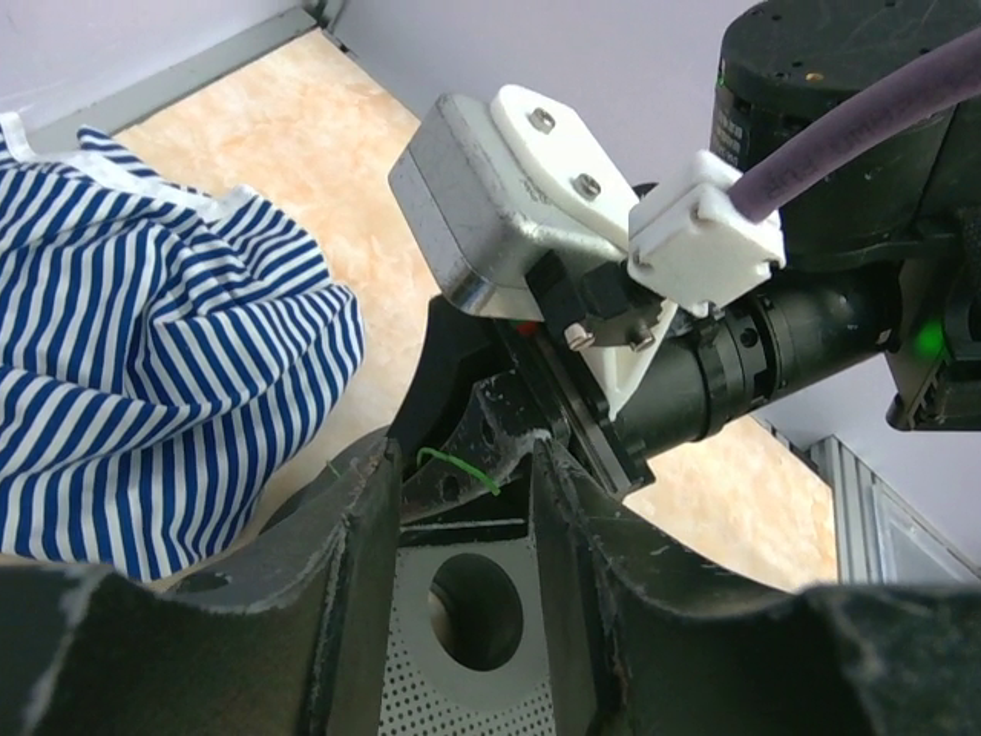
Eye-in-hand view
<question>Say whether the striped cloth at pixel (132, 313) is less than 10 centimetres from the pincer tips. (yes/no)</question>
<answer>No.</answer>
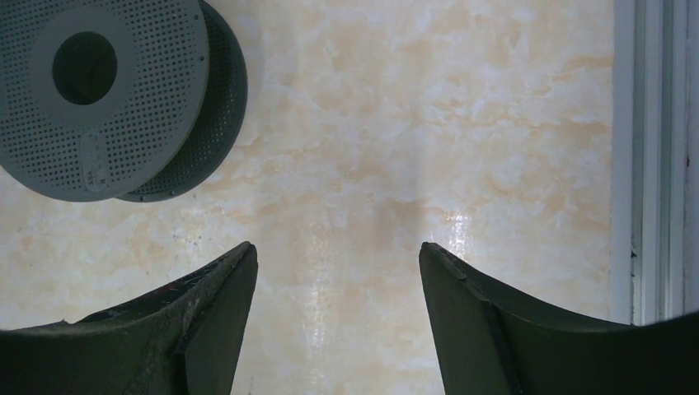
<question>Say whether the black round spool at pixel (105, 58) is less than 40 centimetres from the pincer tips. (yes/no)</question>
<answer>Yes.</answer>
